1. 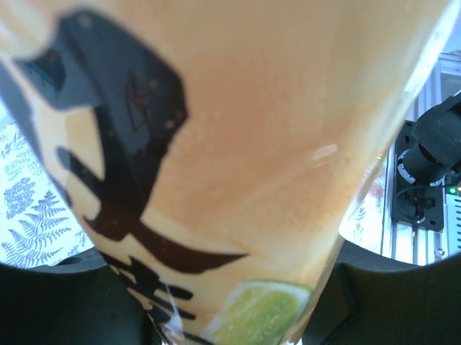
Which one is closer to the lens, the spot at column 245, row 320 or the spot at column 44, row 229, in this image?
spot at column 245, row 320
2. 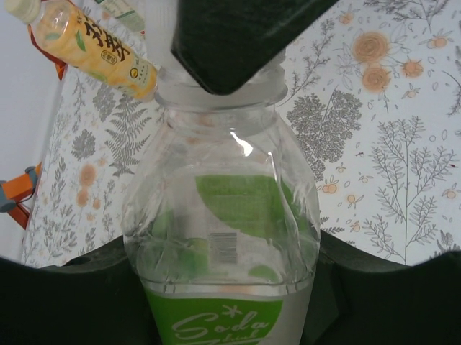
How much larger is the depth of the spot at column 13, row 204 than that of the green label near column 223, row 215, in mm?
488
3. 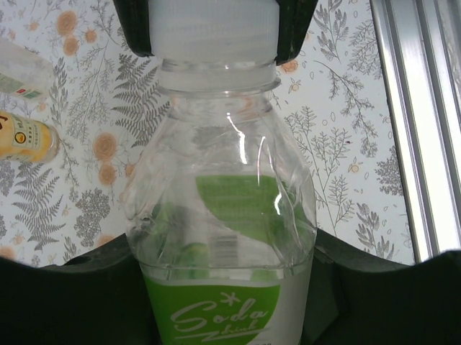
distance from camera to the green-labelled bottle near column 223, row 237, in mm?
72
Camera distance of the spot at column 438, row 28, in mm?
302
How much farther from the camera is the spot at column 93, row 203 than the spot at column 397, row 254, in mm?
108
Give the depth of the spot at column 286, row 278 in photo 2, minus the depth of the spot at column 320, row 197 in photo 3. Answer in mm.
-248
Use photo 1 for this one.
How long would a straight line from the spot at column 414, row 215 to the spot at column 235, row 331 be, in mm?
446
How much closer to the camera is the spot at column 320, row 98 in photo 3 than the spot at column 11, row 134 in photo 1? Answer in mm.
207
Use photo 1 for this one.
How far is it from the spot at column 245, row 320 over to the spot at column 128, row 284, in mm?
32
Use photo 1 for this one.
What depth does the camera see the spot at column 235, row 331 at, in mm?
76
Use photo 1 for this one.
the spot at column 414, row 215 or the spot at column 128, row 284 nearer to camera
spot at column 128, row 284
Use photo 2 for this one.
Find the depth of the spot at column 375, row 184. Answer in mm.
322
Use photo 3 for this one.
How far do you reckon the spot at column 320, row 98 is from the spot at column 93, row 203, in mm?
339
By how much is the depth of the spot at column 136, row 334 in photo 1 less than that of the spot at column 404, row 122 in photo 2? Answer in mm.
236
